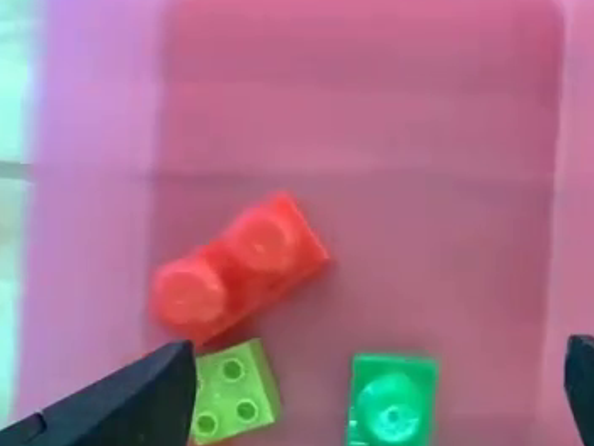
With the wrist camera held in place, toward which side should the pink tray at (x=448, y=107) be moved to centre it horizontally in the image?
Left
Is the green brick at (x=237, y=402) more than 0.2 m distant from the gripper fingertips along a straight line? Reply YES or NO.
NO
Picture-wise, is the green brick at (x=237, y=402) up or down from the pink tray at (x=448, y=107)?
Down
